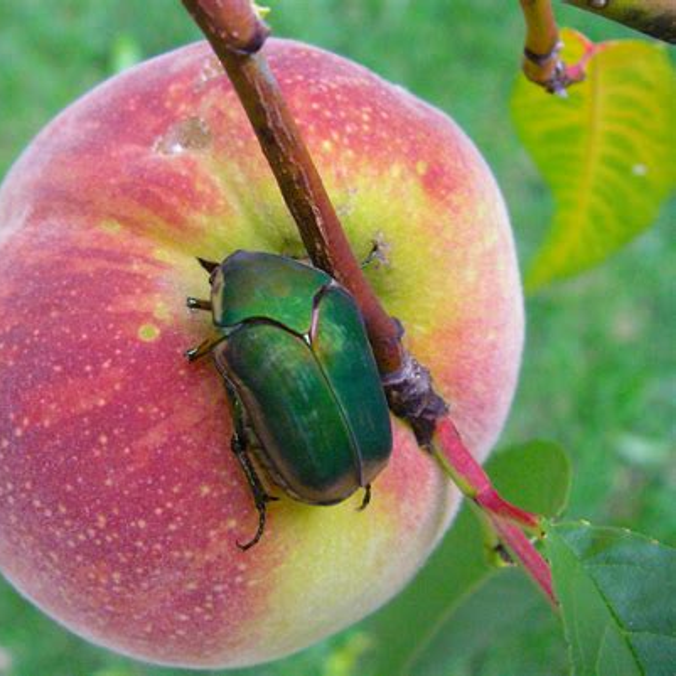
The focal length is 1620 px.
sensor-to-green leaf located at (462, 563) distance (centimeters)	18
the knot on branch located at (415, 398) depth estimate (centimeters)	15
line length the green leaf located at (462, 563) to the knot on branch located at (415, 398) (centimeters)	4
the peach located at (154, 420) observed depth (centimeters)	14
